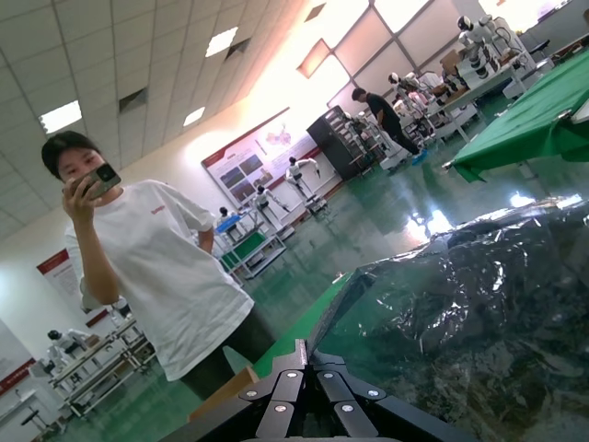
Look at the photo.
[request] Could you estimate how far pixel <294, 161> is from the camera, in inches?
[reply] Somewhere near 350.0in.
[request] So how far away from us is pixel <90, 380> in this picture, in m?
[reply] Looks like 6.289m.
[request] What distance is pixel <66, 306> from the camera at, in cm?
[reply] Looks like 732.5cm.
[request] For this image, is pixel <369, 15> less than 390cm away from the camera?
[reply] no
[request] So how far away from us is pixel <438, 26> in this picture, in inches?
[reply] Close to 268.5in.
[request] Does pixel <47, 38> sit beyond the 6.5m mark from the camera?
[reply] no
